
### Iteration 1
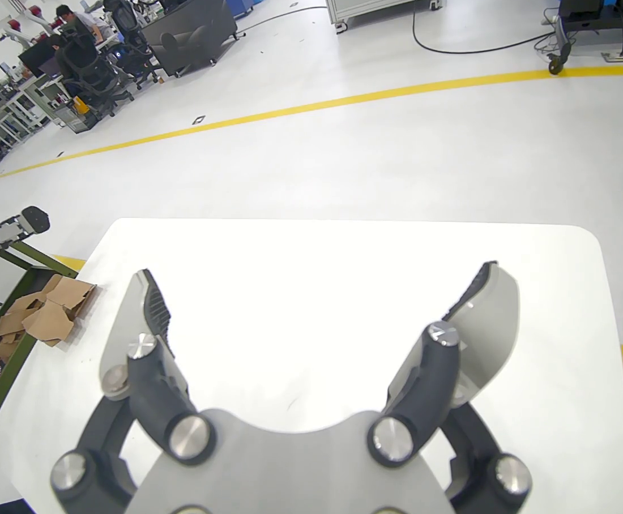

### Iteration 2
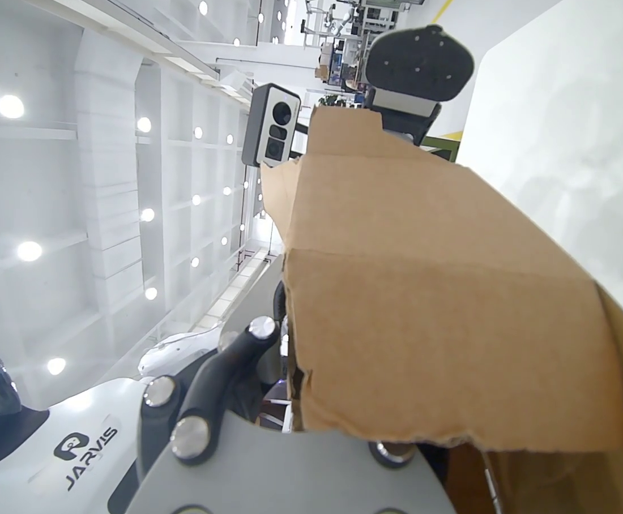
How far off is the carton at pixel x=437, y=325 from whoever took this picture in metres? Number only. 0.06
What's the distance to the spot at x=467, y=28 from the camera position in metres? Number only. 1.82
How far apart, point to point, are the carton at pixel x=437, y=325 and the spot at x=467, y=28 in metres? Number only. 2.67
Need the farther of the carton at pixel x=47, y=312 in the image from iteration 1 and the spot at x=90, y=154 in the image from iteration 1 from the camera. spot at x=90, y=154 in the image from iteration 1
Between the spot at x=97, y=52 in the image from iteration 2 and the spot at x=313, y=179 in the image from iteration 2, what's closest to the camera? spot at x=313, y=179 in the image from iteration 2
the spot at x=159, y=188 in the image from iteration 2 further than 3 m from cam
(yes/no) yes
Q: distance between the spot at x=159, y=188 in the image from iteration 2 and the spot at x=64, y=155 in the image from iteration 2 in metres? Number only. 1.52
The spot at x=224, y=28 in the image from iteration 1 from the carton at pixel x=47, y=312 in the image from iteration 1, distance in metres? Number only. 3.77
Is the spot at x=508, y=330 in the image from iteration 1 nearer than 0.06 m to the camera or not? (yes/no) no
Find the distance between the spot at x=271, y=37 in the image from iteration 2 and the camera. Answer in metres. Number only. 5.99
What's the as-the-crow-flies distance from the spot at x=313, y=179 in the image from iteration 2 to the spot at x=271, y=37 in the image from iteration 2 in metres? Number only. 7.89
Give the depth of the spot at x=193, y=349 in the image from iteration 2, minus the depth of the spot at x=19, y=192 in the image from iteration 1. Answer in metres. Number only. -2.41
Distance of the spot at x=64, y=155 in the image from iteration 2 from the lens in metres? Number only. 3.62
